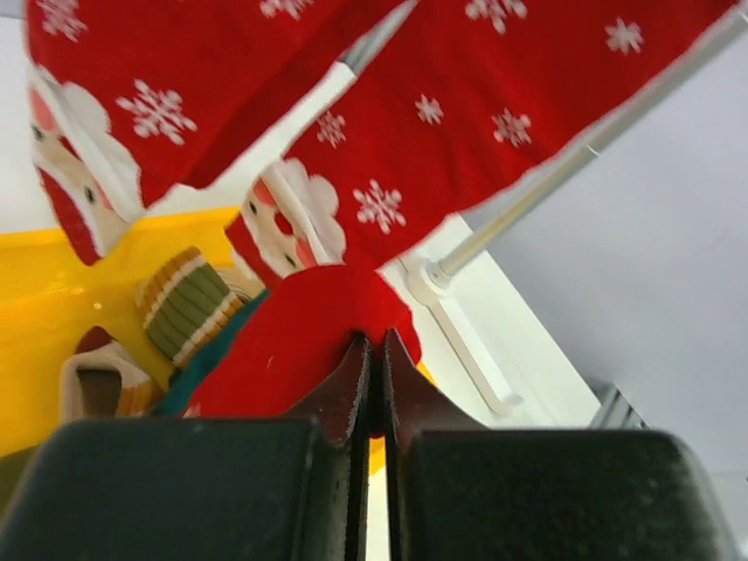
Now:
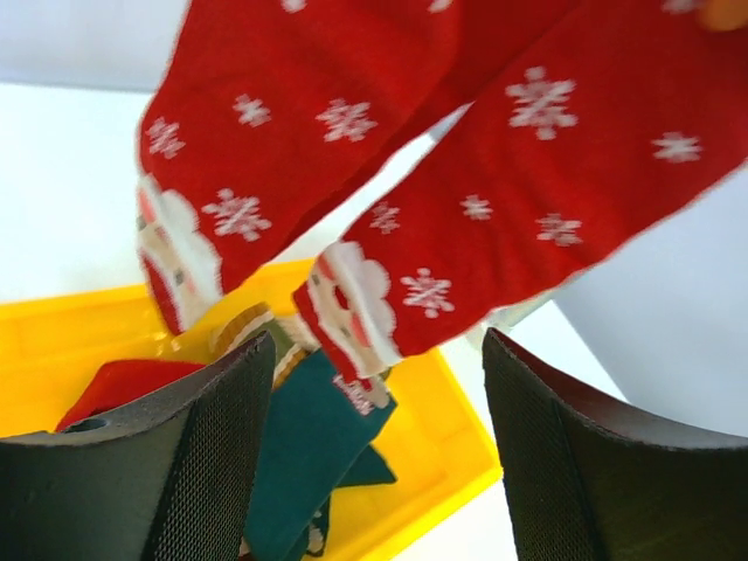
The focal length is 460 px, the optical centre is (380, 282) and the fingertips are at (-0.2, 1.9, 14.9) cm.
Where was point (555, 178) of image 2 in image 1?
[508, 73]
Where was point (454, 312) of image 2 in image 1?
[407, 226]
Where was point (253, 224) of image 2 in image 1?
[175, 125]
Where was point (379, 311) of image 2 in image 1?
[328, 231]
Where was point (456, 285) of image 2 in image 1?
[409, 197]
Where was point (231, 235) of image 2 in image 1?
[152, 137]
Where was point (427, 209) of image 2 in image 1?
[375, 117]
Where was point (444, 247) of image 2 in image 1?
[395, 156]
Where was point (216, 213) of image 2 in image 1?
[131, 110]
